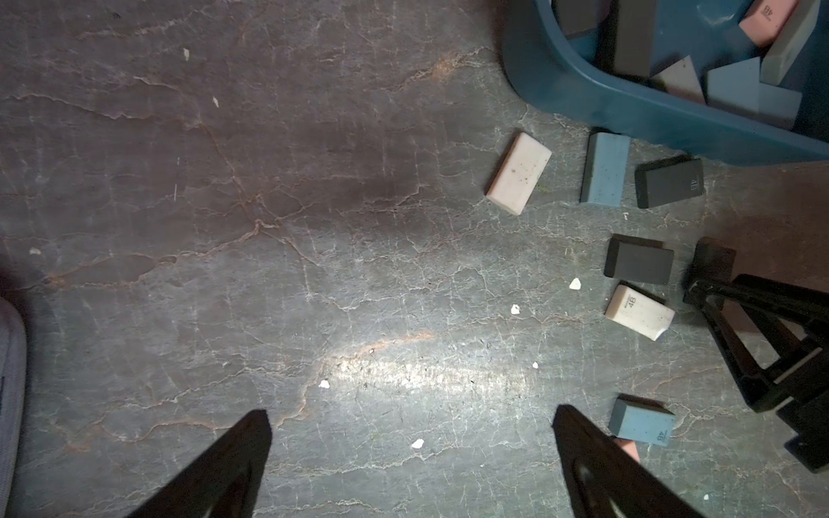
Where is the slate-grey eraser located at [637, 263] left-right relative to the gripper fingers, and how far?
A) 6.3in right
B) 6.3in left
Answer: A
Along the tool's pointing axis, how far past the tip is the slate-grey eraser located at [637, 263]?
A) 4.7in
B) 1.1in
C) 2.3in
D) 9.7in
Answer: A
